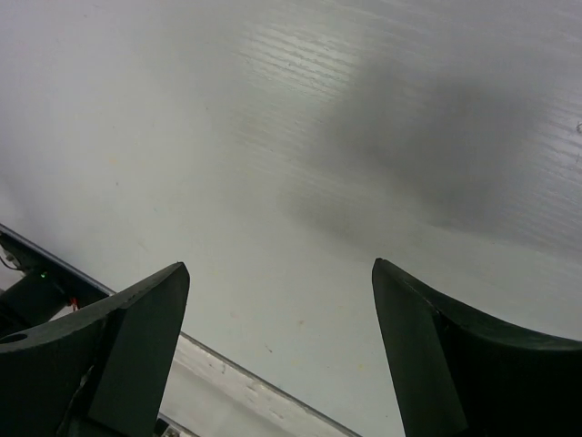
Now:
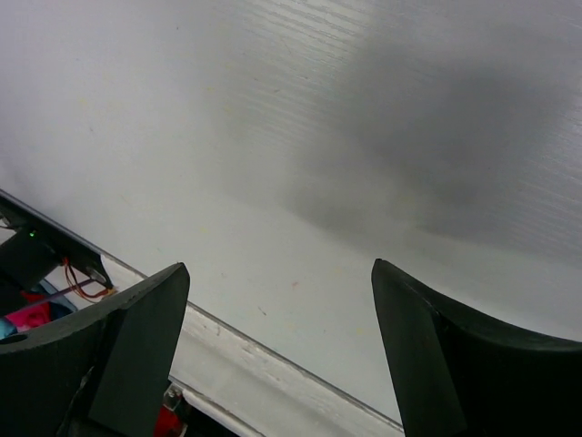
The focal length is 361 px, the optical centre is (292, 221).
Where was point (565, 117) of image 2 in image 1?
[524, 190]
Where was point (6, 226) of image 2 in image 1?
[16, 267]
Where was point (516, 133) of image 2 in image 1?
[489, 200]
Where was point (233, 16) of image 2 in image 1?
[257, 103]
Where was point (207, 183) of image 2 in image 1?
[224, 232]
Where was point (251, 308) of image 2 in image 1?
[258, 346]
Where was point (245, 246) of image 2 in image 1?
[256, 288]
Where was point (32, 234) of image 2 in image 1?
[43, 275]
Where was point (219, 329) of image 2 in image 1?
[225, 367]
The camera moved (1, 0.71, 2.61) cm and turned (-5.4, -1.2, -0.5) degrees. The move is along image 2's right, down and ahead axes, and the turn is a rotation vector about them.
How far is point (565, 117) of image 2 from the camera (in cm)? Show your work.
Match in image 1: (524, 190)
Lens distortion: small
Corrected for the turn = (524, 190) rotated by (5.4, 1.2, 0.5) degrees = (538, 157)
Disparity in y = 157 - 117 = 40 px
Pixels from centre = 157 - 221 = -64 px
Depth = (focal length * move down - pixels from centre * move ahead) / disparity = (361 * 0.71 - (-64) * 2.61) / 40 = (256.31 - (-167.04)) / 40 = 423.35 / 40 = 10.6 cm
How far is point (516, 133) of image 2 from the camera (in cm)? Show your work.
Match in image 1: (489, 200)
Lens distortion: small
Corrected for the turn = (489, 200) rotated by (5.4, 1.2, 0.5) degrees = (501, 167)
Disparity in y = 167 - 133 = 34 px
Pixels from centre = 167 - 221 = -54 px
Depth = (focal length * move down - pixels from centre * move ahead) / disparity = (361 * 0.71 - (-54) * 2.61) / 34 = (256.31 - (-140.94)) / 34 = 397.25 / 34 = 11.7 cm
